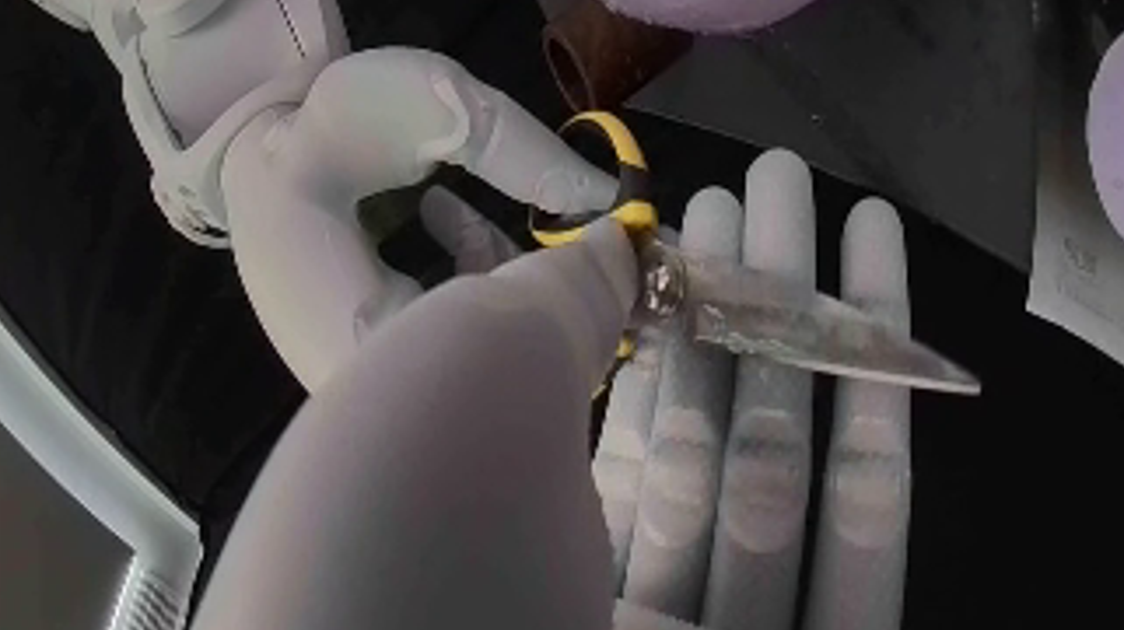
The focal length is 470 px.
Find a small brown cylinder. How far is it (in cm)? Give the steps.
Position in the image: (597, 54)
Endpoints: (577, 5), (644, 87)
Apparent span = √((644 - 577)² + (87 - 5)²) = 106 px
Actual span ≈ 7.4 cm
Depth = focal length · actual span / apparent span = 470 · 7.4 / 106 = 32.8 cm
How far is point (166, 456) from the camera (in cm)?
128.4
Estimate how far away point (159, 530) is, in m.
1.270
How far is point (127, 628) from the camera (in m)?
1.016
